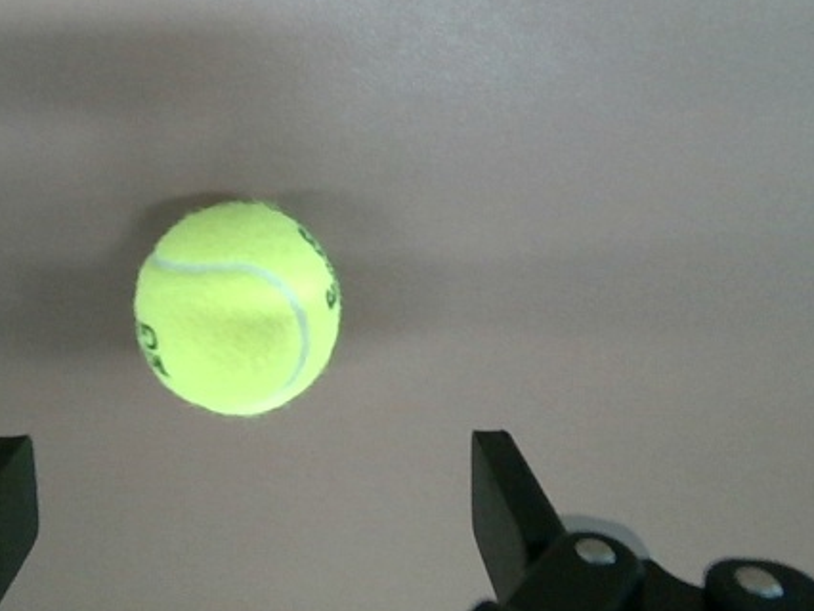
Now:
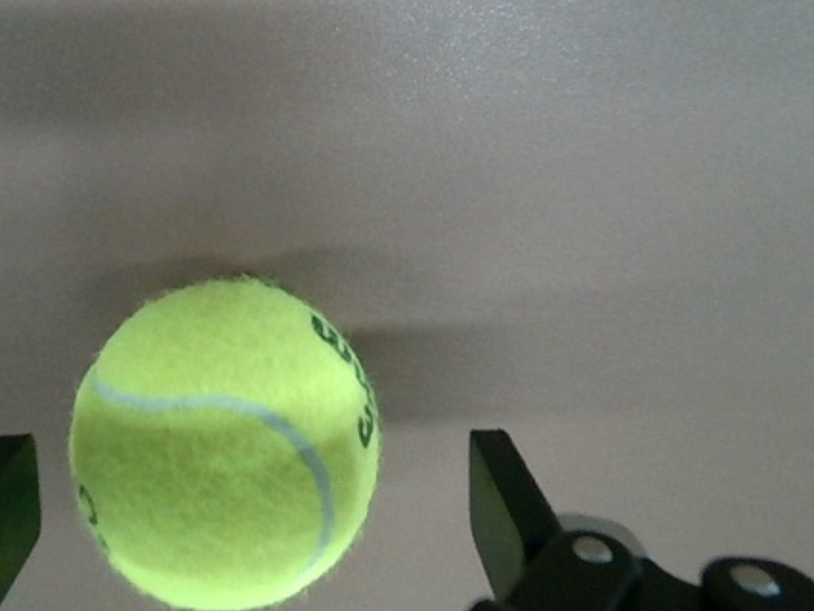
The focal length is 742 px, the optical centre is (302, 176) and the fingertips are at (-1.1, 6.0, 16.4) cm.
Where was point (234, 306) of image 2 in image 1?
[249, 215]
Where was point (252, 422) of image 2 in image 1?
[260, 281]
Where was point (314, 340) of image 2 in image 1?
[300, 239]
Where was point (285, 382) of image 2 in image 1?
[281, 260]
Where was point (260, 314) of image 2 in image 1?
[266, 220]
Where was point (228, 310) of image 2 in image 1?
[245, 216]
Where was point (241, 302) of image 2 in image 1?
[254, 213]
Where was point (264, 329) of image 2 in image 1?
[268, 228]
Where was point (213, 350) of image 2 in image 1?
[236, 238]
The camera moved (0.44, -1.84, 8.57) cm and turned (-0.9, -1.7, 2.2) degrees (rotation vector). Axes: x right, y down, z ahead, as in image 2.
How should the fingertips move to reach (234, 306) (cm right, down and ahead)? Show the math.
In image 1: (249, 215)
Lens distortion: small
Corrected for the turn = (249, 215) rotated by (0.9, 1.7, -2.2) degrees = (272, 205)
Parallax in y = 205 - 306 = -101 px
Pixels from centre = 205 - 176 = 29 px
Depth = (focal length * move down - pixels from centre * move ahead) / parallax = (742 * (-1.84) - 29 * 8.57) / (-101) = (-1365.28 - 248.53) / (-101) = -1613.81 / (-101) = 16.0 cm
Right of the camera = (x - centre x) * depth / focal length = (234 - 302) * 16.0 / 742 = -1.5 cm
Down from the camera = (y - centre y) * depth / focal length = (306 - 176) * 16.0 / 742 = 2.8 cm
Offset = (right, down, depth) - fingertips = (-1.5, 2.8, 16.0) - (-1.1, 6.0, 16.4) = (-0.4, -3.2, -0.4) cm
Between the fingers? no
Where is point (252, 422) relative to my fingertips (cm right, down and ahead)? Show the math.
In image 1: (260, 281)
Lens distortion: small
Corrected for the turn = (260, 281) rotated by (0.9, 1.7, -2.2) degrees = (286, 270)
Parallax in y = 270 - 422 = -152 px
Pixels from centre = 270 - 176 = 94 px
Depth = (focal length * move down - pixels from centre * move ahead) / parallax = (742 * (-1.84) - 94 * 8.57) / (-152) = (-1365.28 - 805.58) / (-152) = -2170.86 / (-152) = 14.3 cm
Right of the camera = (x - centre x) * depth / focal length = (252 - 302) * 14.3 / 742 = -1.0 cm
Down from the camera = (y - centre y) * depth / focal length = (422 - 176) * 14.3 / 742 = 4.7 cm
Offset = (right, down, depth) - fingertips = (-1.0, 4.7, 14.3) - (-1.1, 6.0, 16.4) = (0.1, -1.3, -2.1) cm
Between the fingers? maybe
